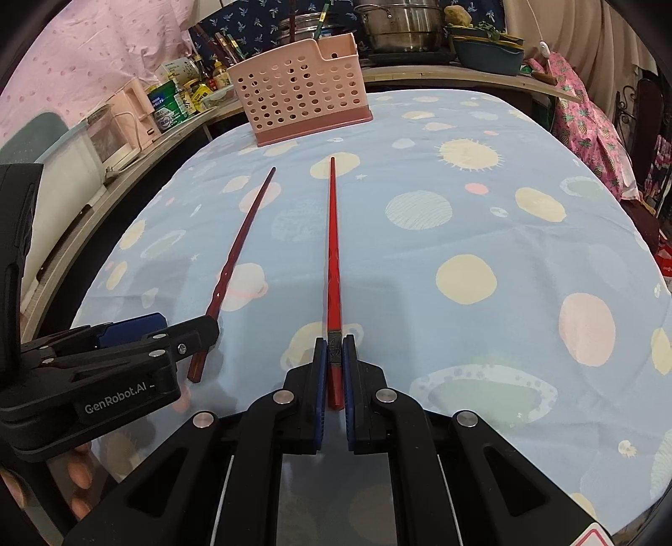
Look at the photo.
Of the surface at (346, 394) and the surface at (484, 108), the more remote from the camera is the surface at (484, 108).
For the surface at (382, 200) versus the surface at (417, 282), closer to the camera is the surface at (417, 282).
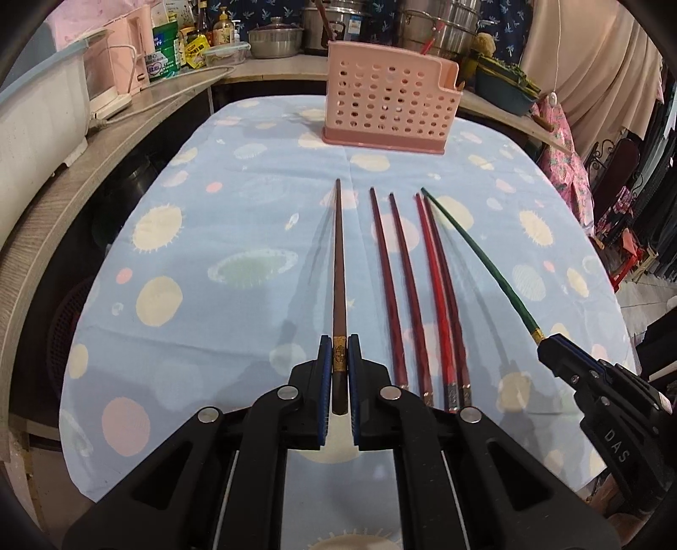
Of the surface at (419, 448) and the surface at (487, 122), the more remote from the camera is the surface at (487, 122).
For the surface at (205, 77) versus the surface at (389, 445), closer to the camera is the surface at (389, 445).
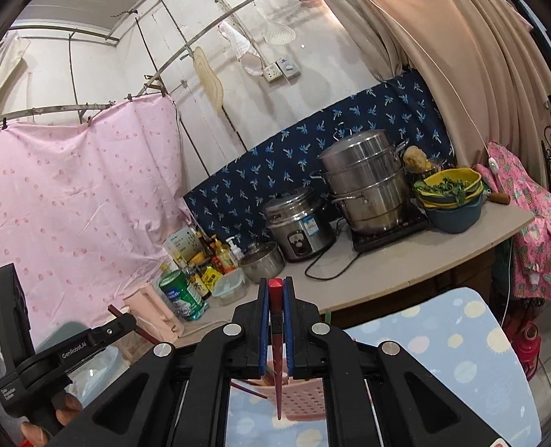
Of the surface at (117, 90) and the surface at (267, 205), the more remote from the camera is the surface at (117, 90).
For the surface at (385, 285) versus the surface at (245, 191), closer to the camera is the surface at (385, 285).
